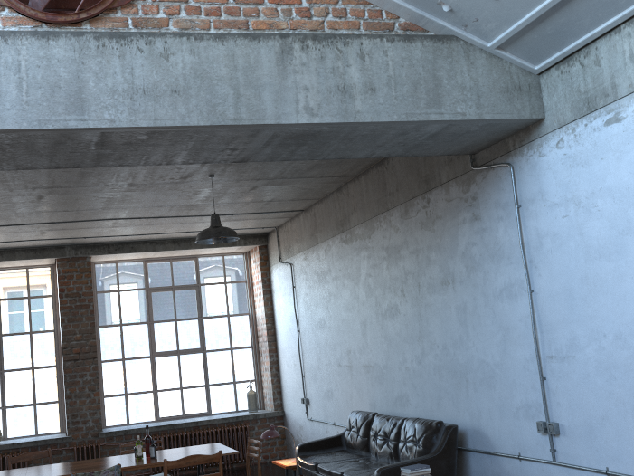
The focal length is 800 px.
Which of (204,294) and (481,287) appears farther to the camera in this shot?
(204,294)

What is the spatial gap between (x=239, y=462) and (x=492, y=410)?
7107 millimetres

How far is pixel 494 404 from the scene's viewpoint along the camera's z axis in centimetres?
724

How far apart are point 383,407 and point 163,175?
12.4 ft

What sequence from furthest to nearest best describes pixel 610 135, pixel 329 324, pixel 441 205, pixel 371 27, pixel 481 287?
pixel 329 324
pixel 441 205
pixel 481 287
pixel 371 27
pixel 610 135

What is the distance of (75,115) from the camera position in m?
5.15

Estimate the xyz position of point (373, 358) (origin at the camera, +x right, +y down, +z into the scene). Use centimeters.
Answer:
(68, 147, 983)

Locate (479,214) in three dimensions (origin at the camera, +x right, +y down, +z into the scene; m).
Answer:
(1.45, -0.21, 7.29)

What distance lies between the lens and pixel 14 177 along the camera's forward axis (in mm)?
8158

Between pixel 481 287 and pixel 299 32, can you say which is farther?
pixel 481 287

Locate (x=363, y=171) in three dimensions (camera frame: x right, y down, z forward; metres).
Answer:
(0.56, -0.81, 9.78)

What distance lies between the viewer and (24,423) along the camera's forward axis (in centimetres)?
1314

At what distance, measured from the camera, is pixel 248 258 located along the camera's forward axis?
48.2 ft

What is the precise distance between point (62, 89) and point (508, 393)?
14.6 ft

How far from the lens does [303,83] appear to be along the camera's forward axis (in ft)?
18.7

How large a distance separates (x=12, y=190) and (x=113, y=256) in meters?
4.82

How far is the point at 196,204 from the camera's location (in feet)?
35.0

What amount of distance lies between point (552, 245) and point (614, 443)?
4.96 ft

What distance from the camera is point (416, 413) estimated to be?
8.76 meters

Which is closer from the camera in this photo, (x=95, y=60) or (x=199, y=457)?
(x=95, y=60)

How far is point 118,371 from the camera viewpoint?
45.1ft

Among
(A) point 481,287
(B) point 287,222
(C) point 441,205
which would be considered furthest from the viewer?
(B) point 287,222

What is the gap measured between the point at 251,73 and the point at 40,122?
148 centimetres
